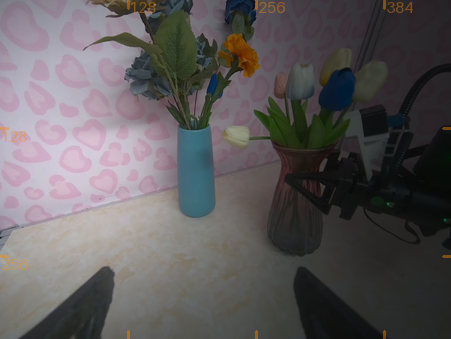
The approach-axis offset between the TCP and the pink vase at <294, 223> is 8 inches.
